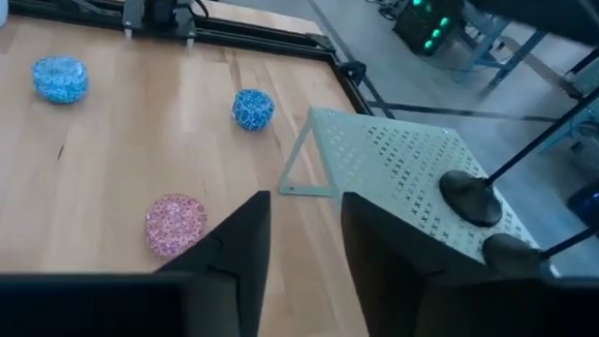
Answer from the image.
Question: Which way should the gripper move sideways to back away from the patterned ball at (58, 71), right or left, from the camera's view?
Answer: right

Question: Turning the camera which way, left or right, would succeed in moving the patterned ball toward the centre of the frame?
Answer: left

